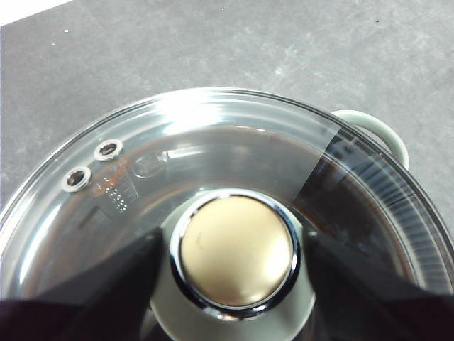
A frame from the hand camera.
Dragging both straight at the camera, does the knob located at (237, 249) reach it after the lid located at (213, 142)?
A) no
B) yes
=> A
If the photo were rotated 90 degrees clockwise, which would be further left: the knob located at (237, 249) or the lid located at (213, 142)?
A) the lid
B) the knob
=> B
If the two were slid sideways, each keeping its distance from the camera, until they overlapped in the picture, which of the knob located at (237, 249) or the lid located at (213, 142) would be partly hidden?
A) the lid
B) the knob
=> A
If the picture were flipped upside down, would the knob located at (237, 249) be above the lid located at (213, 142)?
A) yes
B) no
=> A
